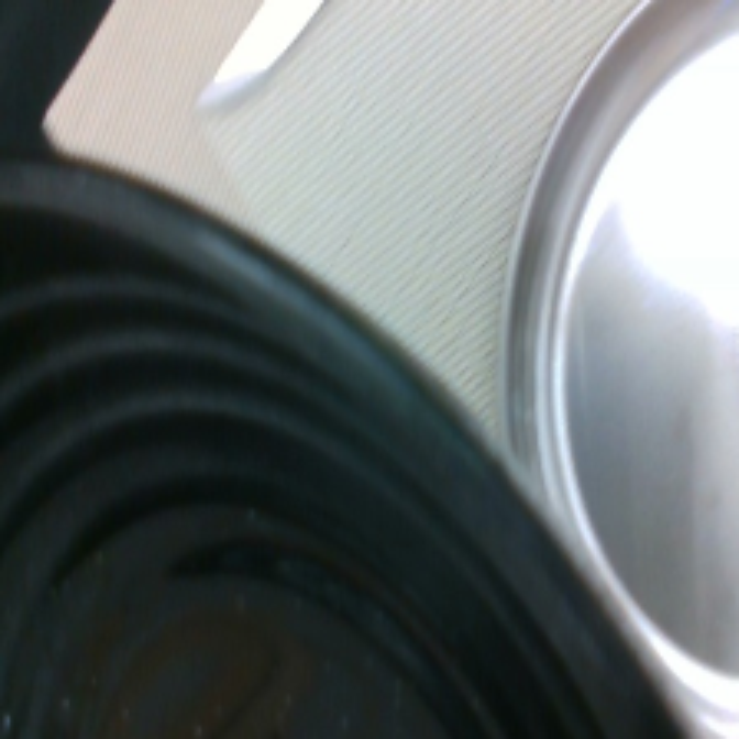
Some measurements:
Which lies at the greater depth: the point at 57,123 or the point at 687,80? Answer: the point at 57,123
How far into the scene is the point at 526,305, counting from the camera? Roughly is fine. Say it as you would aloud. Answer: two hundred sixty-seven millimetres
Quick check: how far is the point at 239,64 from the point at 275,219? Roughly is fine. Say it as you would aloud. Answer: thirty-nine millimetres
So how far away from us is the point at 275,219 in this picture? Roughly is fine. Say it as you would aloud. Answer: two hundred eighty-six millimetres
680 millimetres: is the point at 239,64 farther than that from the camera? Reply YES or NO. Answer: NO
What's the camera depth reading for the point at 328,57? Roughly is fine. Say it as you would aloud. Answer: two hundred eighty-one millimetres
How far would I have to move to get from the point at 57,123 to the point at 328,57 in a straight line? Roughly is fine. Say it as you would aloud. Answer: one hundred five millimetres
